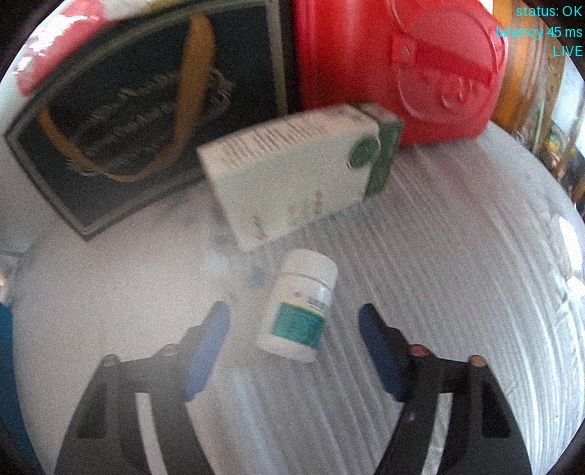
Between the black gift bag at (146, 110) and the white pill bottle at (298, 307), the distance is 17.8 centimetres.
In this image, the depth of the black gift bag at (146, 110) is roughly 12.2 centimetres.
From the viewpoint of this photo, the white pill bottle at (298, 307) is 11.0 centimetres away.
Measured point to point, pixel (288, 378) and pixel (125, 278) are 15.9 centimetres apart.
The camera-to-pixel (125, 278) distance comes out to 15.8 centimetres.
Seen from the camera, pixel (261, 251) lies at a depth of 16.4 centimetres.
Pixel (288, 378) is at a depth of 11.8 centimetres.
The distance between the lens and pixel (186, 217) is 18.7 centimetres.
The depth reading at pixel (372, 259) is 15.6 centimetres.
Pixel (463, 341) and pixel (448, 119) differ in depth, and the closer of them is pixel (463, 341).
